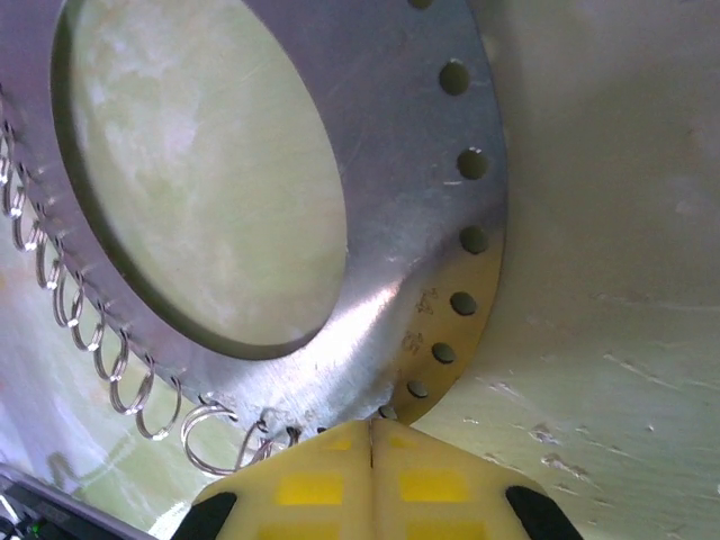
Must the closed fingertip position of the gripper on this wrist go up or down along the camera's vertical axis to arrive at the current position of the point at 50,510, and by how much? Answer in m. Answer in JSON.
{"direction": "down", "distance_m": 0.134}

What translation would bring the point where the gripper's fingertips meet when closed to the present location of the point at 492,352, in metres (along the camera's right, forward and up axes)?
(0.021, -0.016, 0.022)

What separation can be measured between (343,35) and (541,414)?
7.1 centimetres

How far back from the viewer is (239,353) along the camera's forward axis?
11.6cm

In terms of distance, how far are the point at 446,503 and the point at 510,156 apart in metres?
0.050

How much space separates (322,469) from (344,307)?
0.102 feet

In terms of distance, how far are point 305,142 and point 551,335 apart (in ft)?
0.177

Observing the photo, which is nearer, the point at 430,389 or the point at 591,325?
the point at 591,325

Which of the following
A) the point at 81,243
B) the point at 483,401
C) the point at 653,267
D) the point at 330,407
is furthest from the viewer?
the point at 81,243

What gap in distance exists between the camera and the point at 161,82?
0.092 meters

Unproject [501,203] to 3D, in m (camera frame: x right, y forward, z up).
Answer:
(0.021, 0.065, 0.010)

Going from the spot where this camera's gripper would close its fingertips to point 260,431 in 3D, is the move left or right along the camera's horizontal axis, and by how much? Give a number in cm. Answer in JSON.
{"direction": "left", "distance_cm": 3.1}

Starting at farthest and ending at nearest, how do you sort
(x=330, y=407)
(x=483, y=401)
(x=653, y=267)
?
(x=330, y=407) > (x=483, y=401) > (x=653, y=267)

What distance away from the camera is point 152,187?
0.354 feet

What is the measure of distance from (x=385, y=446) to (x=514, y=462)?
1.06 inches

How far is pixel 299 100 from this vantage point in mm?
77

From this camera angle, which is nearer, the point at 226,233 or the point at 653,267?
the point at 653,267

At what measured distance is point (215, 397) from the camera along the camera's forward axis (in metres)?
0.131

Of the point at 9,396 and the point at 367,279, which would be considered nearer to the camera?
the point at 367,279

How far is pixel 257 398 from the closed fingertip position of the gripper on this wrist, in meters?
0.040

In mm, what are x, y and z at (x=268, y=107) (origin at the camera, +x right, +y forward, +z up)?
(-18, 81, 30)

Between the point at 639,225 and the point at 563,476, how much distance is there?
0.049 meters

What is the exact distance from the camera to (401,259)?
78 millimetres

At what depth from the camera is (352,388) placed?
3.85 inches

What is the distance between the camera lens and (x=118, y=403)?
0.174m

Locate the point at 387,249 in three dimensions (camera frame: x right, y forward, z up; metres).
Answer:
(0.004, 0.079, 0.004)

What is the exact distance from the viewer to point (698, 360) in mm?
61
